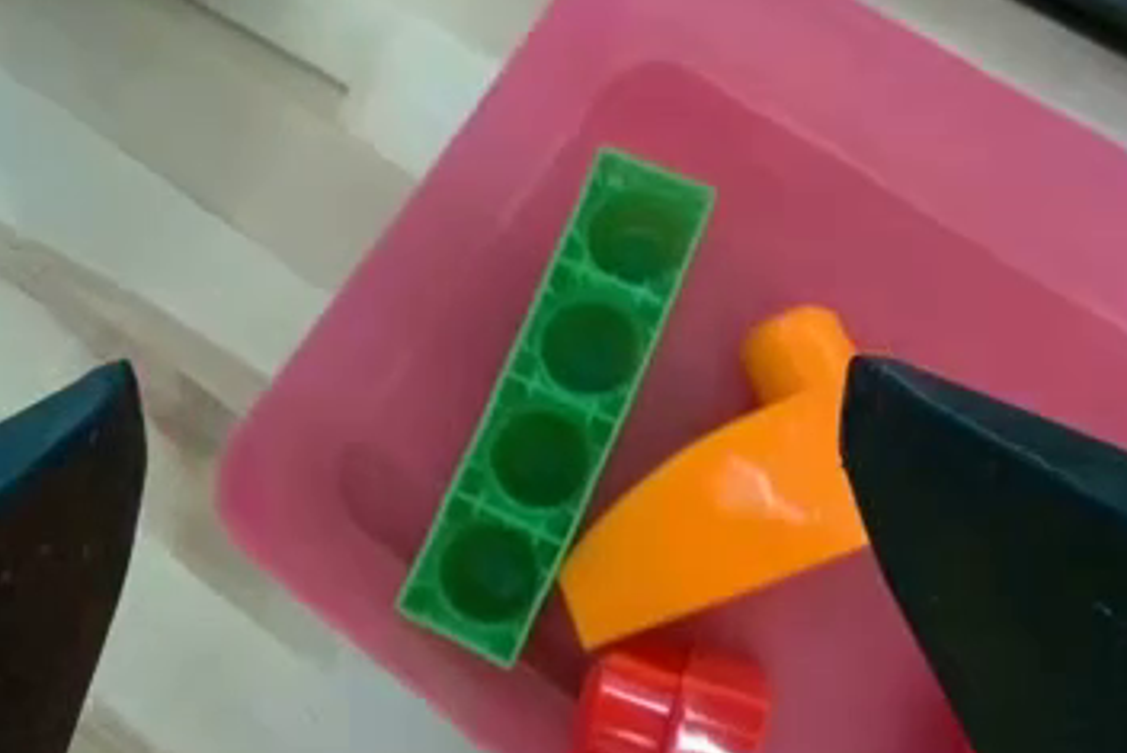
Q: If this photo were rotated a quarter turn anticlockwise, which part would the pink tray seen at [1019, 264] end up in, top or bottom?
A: top
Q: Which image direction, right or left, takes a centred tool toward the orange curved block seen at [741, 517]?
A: right
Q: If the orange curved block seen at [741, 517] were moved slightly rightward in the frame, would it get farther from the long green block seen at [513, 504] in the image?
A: yes
